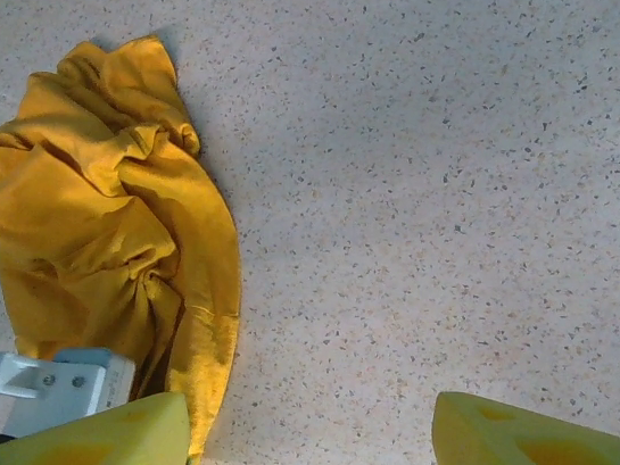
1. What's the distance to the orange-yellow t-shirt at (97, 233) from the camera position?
Roughly 31.2 cm from the viewpoint.
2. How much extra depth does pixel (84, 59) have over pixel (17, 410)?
I'd say 17.0 cm.
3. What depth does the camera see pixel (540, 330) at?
Pixel (540, 330) sits about 24.2 cm away.
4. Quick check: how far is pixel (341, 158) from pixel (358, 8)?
They're about 10.7 cm apart.
